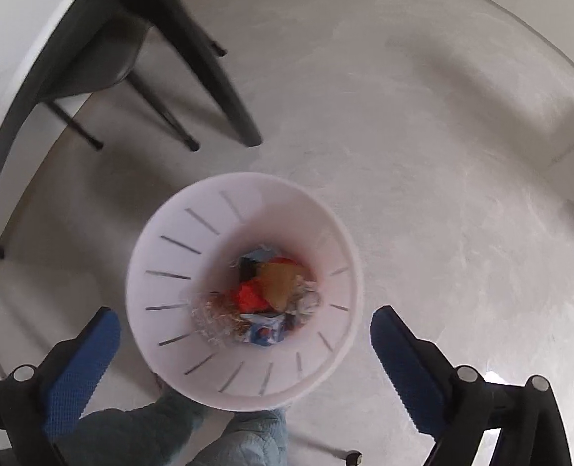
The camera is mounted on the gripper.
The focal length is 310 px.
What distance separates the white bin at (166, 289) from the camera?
13.9 inches
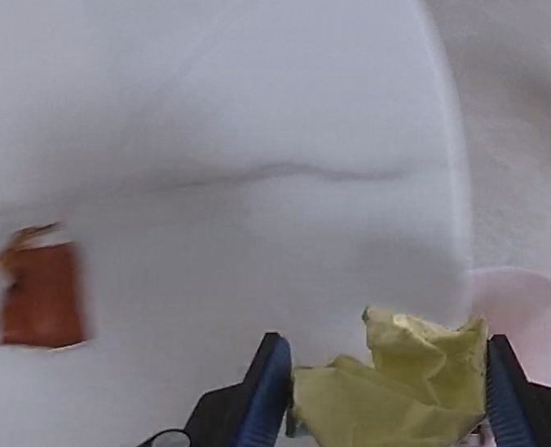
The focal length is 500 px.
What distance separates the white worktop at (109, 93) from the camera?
11.8 inches
